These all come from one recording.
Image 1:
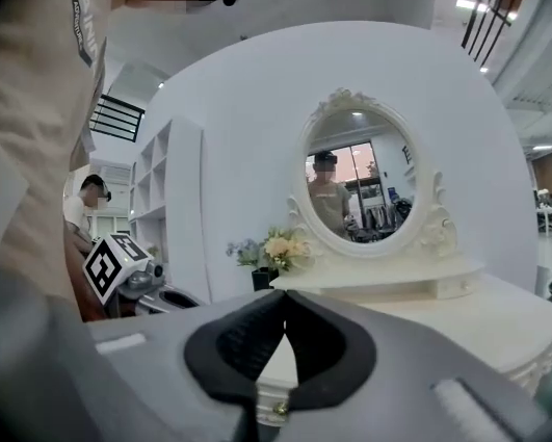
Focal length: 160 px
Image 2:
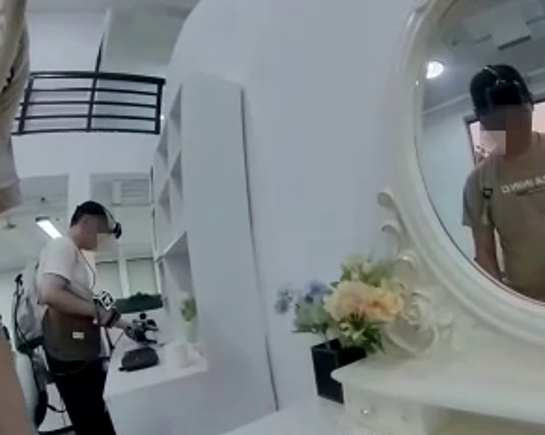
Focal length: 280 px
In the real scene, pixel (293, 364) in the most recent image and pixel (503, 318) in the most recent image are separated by 0.75 m, point to point.
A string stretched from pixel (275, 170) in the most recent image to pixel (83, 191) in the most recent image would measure 2.87 m.
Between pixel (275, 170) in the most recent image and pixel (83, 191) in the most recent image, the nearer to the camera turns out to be pixel (275, 170) in the most recent image.
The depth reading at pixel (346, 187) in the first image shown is 0.60 m.
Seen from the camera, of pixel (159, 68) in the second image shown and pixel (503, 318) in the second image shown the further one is pixel (159, 68) in the second image shown.
